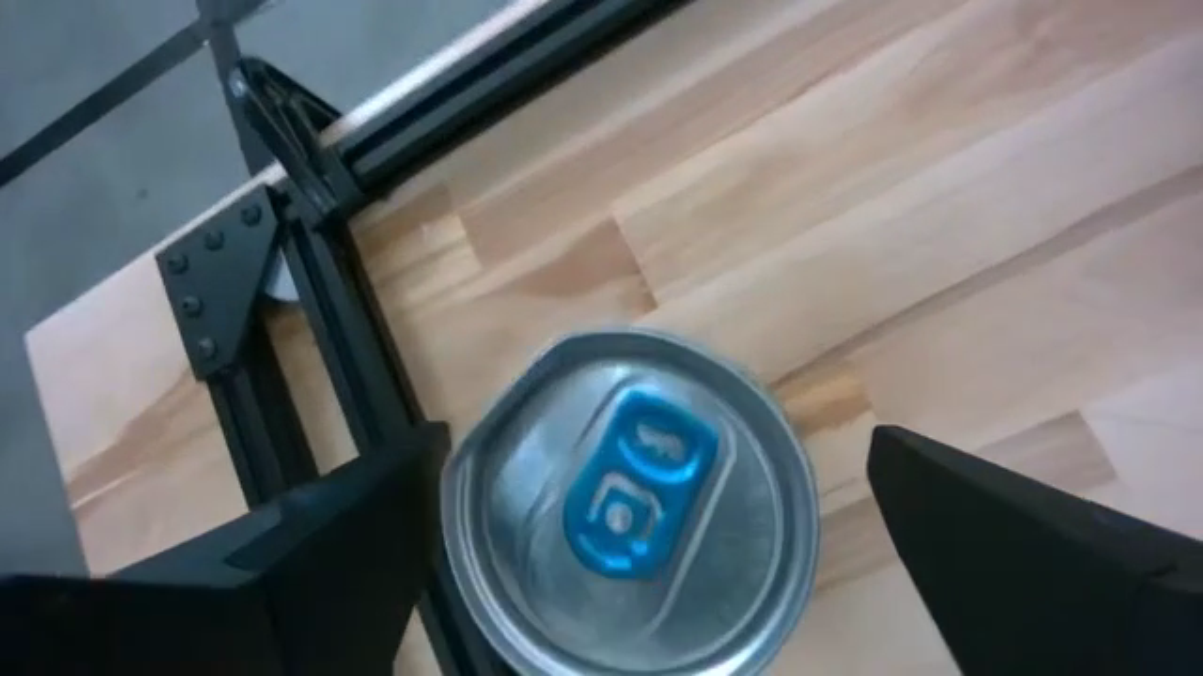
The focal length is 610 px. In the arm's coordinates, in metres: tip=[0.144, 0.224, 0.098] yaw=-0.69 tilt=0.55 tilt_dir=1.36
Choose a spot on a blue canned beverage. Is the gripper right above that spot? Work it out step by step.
Blue canned beverage: pixel (630, 506)
Going straight down, the gripper lands at: (662, 449)
Offset right in the picture ≈ 0.002 m
Offset up in the picture ≈ -0.007 m
Picture right, in the arm's axes = (cos(yaw), sin(yaw)) = (cos(-0.69), sin(-0.69)) = (0.771, -0.637)
Picture up, in the arm's axes = (-sin(yaw), cos(yaw)) = (0.637, 0.771)
Move = offset right × picture right + offset up × picture up = 0.002 × (0.771, -0.637) + (-0.007) × (0.637, 0.771) = (-0.003, -0.007) m
New position = tip + move = (0.144, 0.224) + (-0.003, -0.007) = (0.141, 0.217) m
Distance to move = √((-0.003)² + (-0.007)²) = 0.008 m
Lined up (within 0.02 m)? 0.008 < 0.02, so yes
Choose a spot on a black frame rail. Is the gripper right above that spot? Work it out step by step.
Black frame rail: pixel (339, 322)
Going straight down, the gripper lands at: (662, 449)
Offset right in the picture ≈ -0.141 m
Offset up in the picture ≈ 0.044 m
Picture right, in the arm's axes = (cos(yaw), sin(yaw)) = (cos(-0.69), sin(-0.69)) = (0.771, -0.637)
Picture up, in the arm's axes = (-sin(yaw), cos(yaw)) = (0.637, 0.771)
Move = offset right × picture right + offset up × picture up = -0.141 × (0.771, -0.637) + 0.044 × (0.637, 0.771) = (-0.081, 0.124) m
New position = tip + move = (0.144, 0.224) + (-0.081, 0.124) = (0.063, 0.348) m
Distance to move = √((-0.081)² + 0.124²) = 0.148 m
Lined up (within 0.02 m)? 0.148 ≥ 0.02, so no
